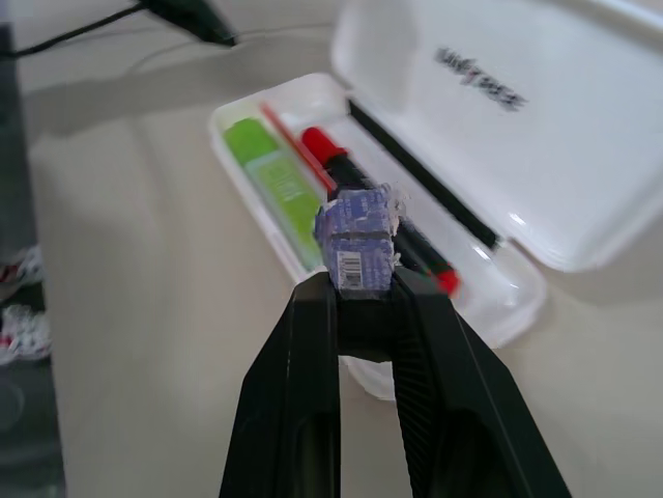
closer to camera: the spot at (253, 92) or the spot at (342, 234)? the spot at (342, 234)
closer to camera: the spot at (157, 131) or the spot at (204, 213)? the spot at (204, 213)
closer to camera: the spot at (307, 123) or the spot at (520, 132)? the spot at (520, 132)
